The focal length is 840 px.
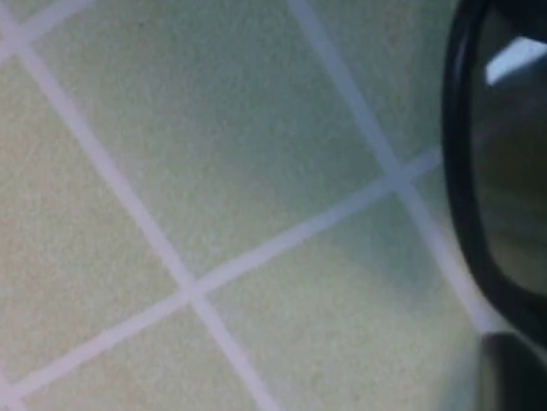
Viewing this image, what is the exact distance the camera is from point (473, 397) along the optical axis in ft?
0.464

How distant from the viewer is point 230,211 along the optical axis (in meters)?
0.136

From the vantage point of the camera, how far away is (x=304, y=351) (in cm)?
14.2

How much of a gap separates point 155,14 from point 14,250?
0.046 m

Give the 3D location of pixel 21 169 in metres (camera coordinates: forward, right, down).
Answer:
(0.138, -0.040, -0.006)

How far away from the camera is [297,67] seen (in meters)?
0.129

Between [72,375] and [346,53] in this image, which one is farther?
[72,375]

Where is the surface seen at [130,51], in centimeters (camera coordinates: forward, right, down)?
(13.0, -2.2, -2.4)

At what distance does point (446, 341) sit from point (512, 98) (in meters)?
0.043

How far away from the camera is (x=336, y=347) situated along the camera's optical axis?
141mm

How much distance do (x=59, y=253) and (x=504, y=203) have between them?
0.238 ft

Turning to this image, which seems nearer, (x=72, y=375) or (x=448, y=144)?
(x=448, y=144)

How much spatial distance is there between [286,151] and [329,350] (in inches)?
1.38

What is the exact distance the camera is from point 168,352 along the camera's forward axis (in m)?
0.145

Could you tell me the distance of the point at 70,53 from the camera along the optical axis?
0.432 feet

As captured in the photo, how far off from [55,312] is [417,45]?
0.245ft

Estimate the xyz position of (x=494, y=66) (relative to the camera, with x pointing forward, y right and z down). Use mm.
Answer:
(119, 31, -20)

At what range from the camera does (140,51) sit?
130 millimetres

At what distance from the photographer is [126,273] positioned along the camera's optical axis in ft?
0.463

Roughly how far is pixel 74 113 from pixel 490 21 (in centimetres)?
6.4
